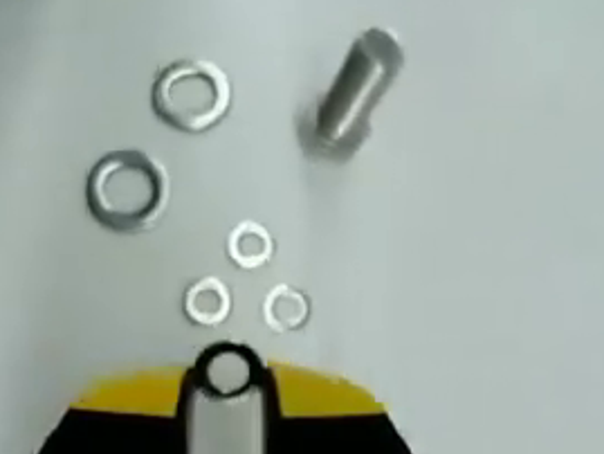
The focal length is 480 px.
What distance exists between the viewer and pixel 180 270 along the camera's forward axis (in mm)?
184

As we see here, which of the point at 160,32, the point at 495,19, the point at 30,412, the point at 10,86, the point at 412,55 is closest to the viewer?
the point at 30,412

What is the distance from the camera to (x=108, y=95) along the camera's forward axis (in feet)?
0.643

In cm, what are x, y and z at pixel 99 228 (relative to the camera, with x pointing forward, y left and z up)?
(18.1, 8.1, -0.2)

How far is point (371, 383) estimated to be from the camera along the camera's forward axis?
0.622ft

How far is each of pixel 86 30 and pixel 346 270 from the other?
0.168 metres

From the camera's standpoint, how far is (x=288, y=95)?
0.704 ft

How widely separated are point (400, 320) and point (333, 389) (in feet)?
0.354

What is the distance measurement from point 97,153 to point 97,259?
47 millimetres

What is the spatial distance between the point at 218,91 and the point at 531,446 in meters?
0.230

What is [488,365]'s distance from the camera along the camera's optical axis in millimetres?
203

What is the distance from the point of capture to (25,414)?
0.155 metres

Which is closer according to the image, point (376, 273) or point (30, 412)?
point (30, 412)

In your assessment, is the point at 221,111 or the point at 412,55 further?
the point at 412,55

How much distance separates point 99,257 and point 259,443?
0.322 ft

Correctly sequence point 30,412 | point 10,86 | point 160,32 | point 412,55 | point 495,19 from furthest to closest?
1. point 495,19
2. point 412,55
3. point 160,32
4. point 10,86
5. point 30,412

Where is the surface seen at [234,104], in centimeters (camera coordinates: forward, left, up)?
(20.8, 3.0, 5.5)

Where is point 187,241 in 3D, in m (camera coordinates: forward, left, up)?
(0.188, 0.046, -0.006)

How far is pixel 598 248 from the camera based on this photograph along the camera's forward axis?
23.5 cm

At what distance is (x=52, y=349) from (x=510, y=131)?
244 mm

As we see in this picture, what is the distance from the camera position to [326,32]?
229mm

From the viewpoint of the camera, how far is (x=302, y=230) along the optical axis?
0.200 meters
